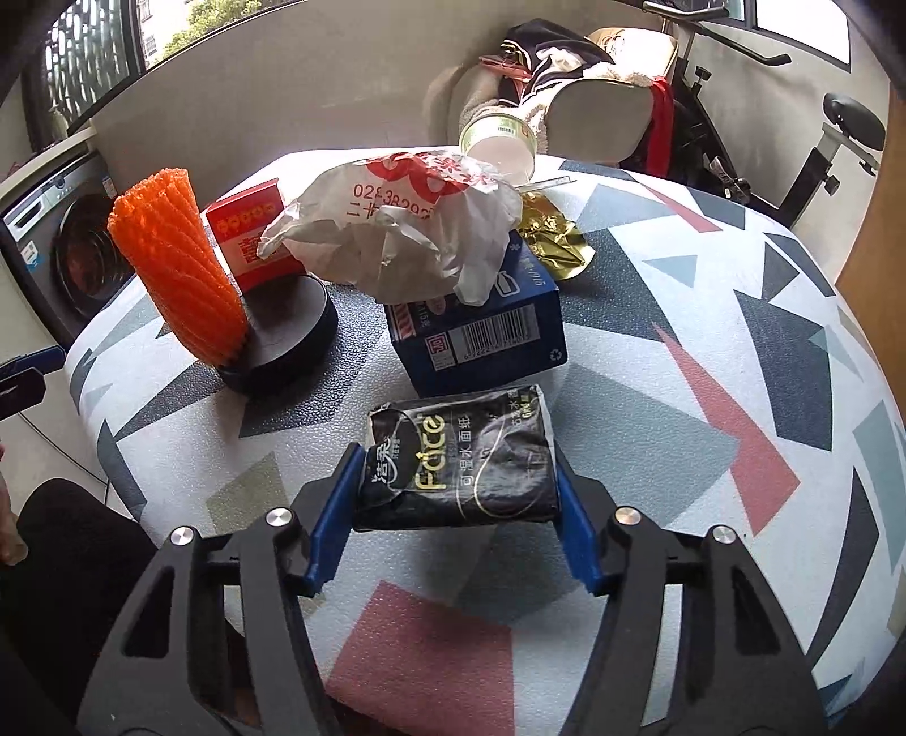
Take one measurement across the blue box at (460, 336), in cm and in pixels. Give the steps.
Real size ≈ 7.8 cm
Opposite edges: (404, 365), (557, 287)
Size in pixels = √((557 - 404)² + (365 - 287)²) = 172 px
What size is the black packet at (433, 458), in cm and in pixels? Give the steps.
Real size ≈ 5.9 cm
Opposite edges: (365, 463), (553, 452)
Size in pixels = √((553 - 365)² + (463 - 452)²) = 188 px
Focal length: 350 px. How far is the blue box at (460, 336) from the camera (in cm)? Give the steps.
Distance = focal length · real size / size in pixels = 350 · 7.8 / 172 = 15.9 cm
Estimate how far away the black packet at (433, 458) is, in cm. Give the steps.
Distance = focal length · real size / size in pixels = 350 · 5.9 / 188 = 11.0 cm
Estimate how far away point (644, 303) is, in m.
0.210
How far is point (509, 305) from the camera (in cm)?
15.0
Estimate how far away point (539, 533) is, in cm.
12.7
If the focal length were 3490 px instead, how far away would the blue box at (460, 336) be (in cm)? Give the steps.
Distance = focal length · real size / size in pixels = 3490 · 7.8 / 172 = 158.3 cm
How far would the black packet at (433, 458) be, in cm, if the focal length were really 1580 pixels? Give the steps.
Distance = focal length · real size / size in pixels = 1580 · 5.9 / 188 = 49.6 cm
